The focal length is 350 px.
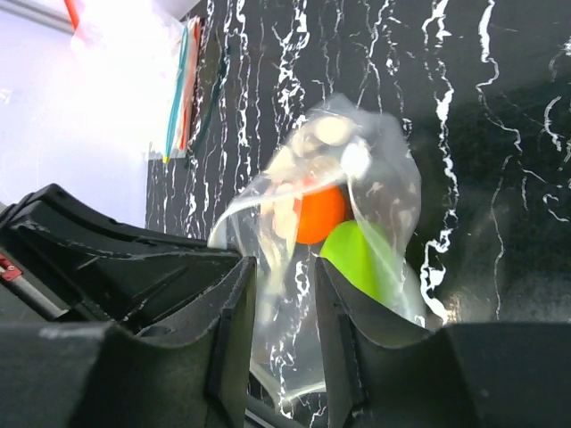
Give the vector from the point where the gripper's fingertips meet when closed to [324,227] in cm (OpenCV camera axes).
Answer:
(3.8, -0.9, 21.4)

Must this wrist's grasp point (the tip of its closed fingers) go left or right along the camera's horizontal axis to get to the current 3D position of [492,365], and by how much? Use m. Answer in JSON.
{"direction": "right", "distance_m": 0.020}

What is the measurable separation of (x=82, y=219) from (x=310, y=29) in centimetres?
38.7

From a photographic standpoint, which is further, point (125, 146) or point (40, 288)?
point (125, 146)

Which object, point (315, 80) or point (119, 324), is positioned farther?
point (315, 80)

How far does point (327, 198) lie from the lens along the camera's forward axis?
36.5 centimetres

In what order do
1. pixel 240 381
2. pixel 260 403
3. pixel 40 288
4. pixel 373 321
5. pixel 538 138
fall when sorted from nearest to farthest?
pixel 373 321
pixel 240 381
pixel 40 288
pixel 538 138
pixel 260 403

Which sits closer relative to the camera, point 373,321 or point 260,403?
point 373,321

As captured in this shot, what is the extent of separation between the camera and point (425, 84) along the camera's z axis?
335mm

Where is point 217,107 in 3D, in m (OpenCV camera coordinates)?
(-0.127, -0.196, 0.617)

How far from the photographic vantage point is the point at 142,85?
2.327ft

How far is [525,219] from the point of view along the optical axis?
0.880ft

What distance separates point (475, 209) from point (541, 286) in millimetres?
75

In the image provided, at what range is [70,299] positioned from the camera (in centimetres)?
17.6

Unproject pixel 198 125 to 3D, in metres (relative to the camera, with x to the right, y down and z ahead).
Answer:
(-0.172, -0.177, 0.664)

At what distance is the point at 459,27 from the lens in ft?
1.027

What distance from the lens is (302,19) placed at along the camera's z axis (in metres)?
0.467

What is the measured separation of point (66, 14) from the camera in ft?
2.423

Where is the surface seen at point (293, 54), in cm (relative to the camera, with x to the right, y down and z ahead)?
(0.6, -22.4, 47.9)

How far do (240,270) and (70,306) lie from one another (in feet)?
0.360

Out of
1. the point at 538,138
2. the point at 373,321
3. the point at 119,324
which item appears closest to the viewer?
the point at 373,321

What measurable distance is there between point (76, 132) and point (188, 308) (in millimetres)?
852

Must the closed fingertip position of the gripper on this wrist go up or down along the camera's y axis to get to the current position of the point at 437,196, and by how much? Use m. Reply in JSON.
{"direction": "up", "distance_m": 0.039}

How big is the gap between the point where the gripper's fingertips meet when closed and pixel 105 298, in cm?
11.4

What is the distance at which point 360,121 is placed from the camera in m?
0.382

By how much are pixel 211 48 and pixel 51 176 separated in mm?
443

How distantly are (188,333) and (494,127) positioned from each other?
30.6cm
